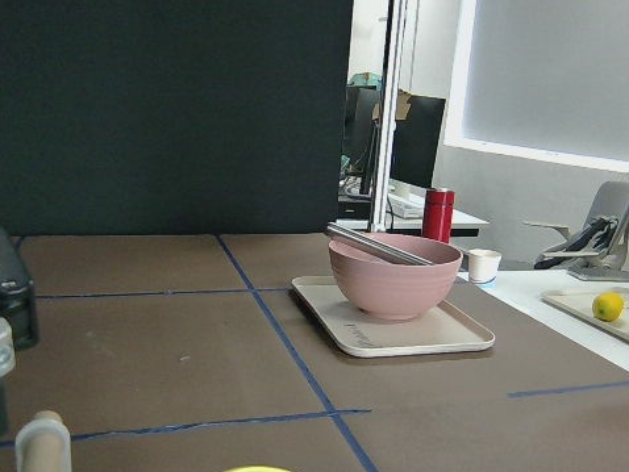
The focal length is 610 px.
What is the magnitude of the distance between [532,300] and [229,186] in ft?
2.360

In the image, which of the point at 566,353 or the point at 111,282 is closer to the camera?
the point at 566,353

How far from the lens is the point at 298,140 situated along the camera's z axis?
139.0 centimetres

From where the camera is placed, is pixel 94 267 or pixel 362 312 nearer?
pixel 362 312

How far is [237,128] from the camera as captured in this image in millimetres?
1337

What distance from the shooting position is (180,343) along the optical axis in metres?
0.758

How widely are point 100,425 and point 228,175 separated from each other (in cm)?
84.9

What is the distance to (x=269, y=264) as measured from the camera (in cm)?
114.6

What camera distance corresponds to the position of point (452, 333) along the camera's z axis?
847mm

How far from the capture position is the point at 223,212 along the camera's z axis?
1363 millimetres

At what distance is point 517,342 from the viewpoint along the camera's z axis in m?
0.838

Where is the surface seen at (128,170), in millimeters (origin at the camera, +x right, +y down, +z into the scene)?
(-394, -139, 1280)

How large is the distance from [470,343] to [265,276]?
1.336ft

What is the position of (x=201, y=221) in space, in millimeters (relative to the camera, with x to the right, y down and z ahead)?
(-251, -32, 1351)

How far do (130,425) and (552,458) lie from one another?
394 mm

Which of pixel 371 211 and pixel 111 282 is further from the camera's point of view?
pixel 371 211

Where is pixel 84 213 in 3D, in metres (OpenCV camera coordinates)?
(-0.483, -0.047, 1.268)

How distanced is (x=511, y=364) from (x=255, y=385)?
325mm

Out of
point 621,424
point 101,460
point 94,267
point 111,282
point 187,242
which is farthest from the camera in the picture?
point 187,242

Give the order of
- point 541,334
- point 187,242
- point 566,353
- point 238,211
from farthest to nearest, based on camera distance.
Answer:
point 238,211, point 187,242, point 541,334, point 566,353

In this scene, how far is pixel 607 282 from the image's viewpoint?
1.537 metres

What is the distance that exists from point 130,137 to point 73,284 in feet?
1.371

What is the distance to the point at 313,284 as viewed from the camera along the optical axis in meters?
1.025
